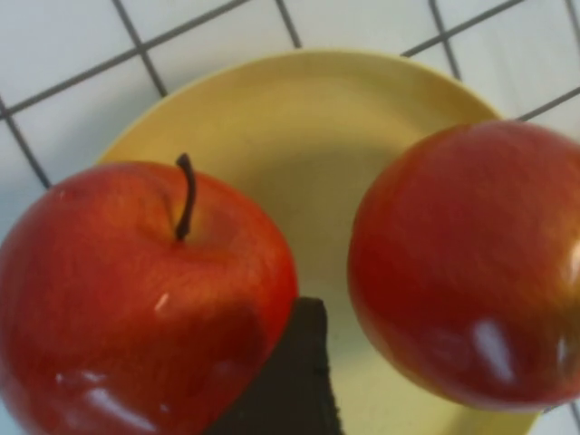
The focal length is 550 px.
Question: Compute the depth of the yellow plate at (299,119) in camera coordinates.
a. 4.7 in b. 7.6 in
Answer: b

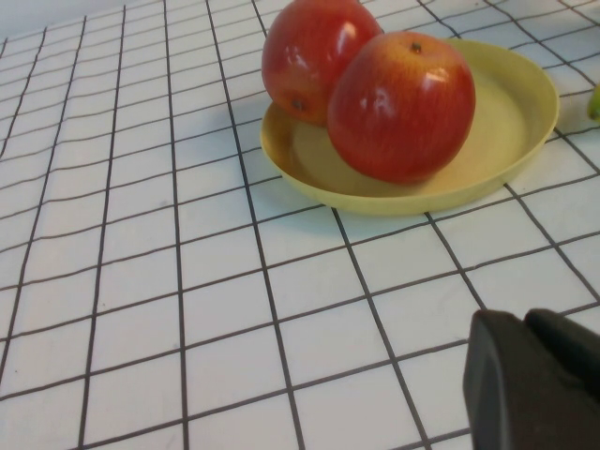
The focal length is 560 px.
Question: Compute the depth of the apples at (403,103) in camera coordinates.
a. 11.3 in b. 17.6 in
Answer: a

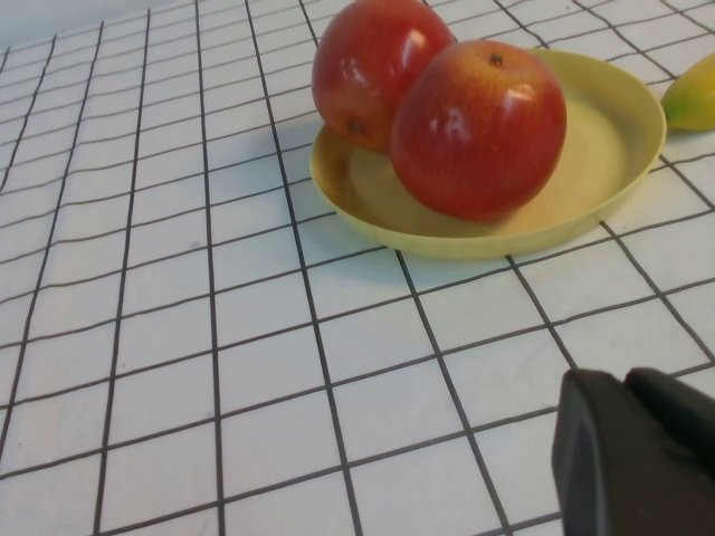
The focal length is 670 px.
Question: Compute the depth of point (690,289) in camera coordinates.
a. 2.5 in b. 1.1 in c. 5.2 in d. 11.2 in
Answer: d

